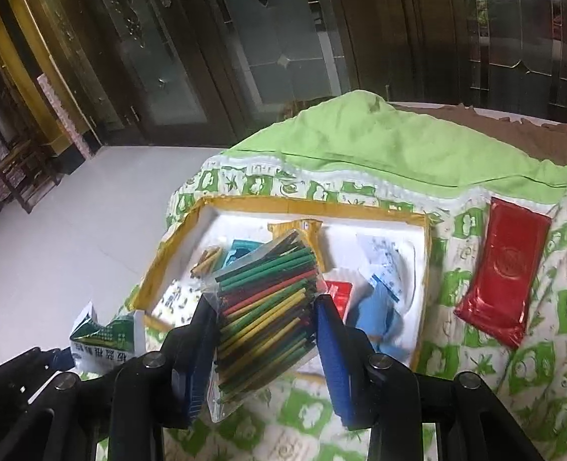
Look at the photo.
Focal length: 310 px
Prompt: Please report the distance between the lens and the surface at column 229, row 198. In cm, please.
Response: 39.9 centimetres.

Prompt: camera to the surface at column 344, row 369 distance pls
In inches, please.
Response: 3.1 inches.

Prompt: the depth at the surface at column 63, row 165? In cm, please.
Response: 211.9 centimetres.

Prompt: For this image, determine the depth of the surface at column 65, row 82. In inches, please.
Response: 73.9 inches.

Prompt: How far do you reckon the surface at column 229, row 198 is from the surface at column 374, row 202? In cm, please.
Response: 18.6 centimetres.

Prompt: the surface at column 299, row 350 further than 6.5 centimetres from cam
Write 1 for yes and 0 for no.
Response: 1

